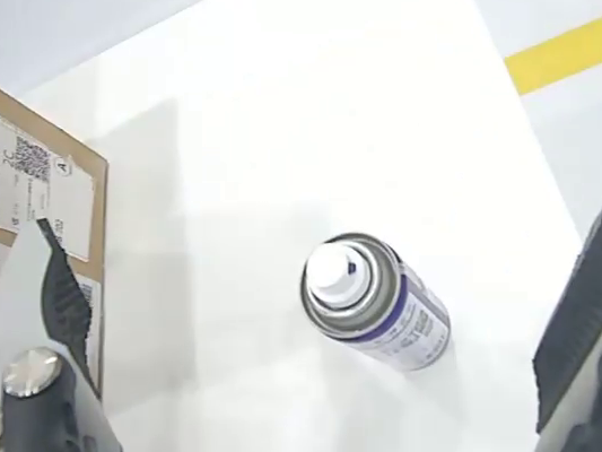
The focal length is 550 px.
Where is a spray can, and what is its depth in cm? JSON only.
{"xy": [361, 295], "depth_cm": 20.7}
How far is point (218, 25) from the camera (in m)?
0.452
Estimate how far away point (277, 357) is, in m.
0.319
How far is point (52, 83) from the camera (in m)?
0.509
